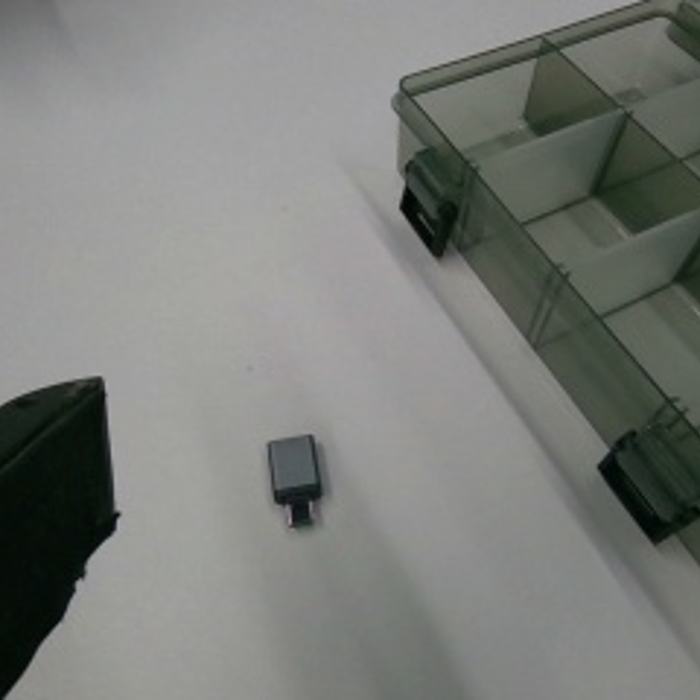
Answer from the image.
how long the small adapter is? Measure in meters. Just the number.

0.027

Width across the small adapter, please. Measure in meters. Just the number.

0.014

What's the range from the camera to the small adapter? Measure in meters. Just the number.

0.191

